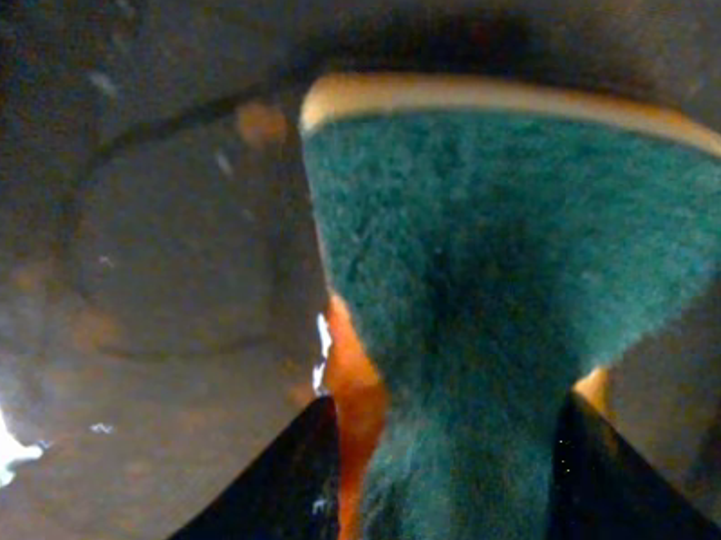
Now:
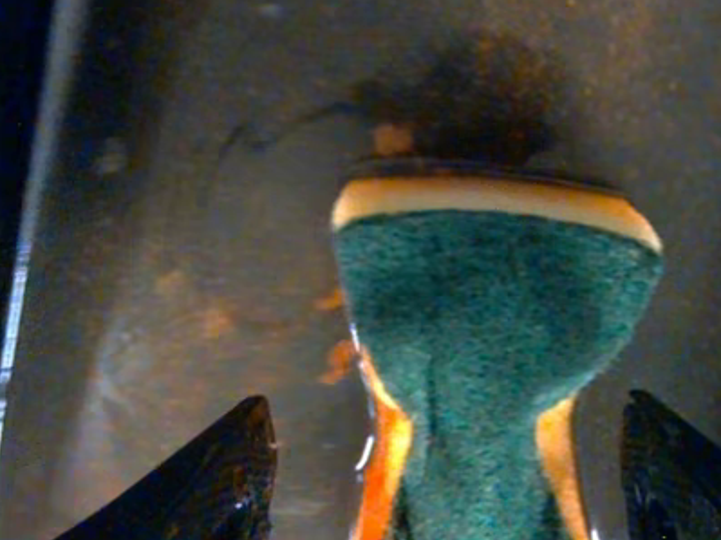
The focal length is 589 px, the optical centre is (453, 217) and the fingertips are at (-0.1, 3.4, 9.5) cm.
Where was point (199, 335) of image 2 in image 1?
[72, 354]
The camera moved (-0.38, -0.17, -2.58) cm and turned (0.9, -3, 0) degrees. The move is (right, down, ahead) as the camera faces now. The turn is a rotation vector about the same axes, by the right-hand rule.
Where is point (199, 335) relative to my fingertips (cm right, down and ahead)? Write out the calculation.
In image 1: (72, 354)
Lens distortion: small
Corrected for the turn = (72, 354) rotated by (-0.9, 3, 0) degrees = (113, 359)
Shift in x = 113 - 199 = -86 px
Pixels from centre = 113 - 453 = -340 px
Depth = (focal length × move right - pixels from centre × move ahead) / shift = (589 × (-0.38) - (-340) × (-2.58)) / (-86) = (-223.82 - 877.2) / (-86) = -1101.02 / (-86) = 12.8 cm
Right of the camera = (x - centre x) × depth / focal length = (199 - 453) × 12.8 / 589 = -5.5 cm
Down from the camera = (y - centre y) × depth / focal length = (335 - 217) × 12.8 / 589 = 2.6 cm
From the fingertips = (right, down, depth) - fingertips = (-5.5, 2.6, 12.8) - (-0.1, 3.4, 9.5) = (-5.4, -0.8, 3.3) cm
Between the fingers? no
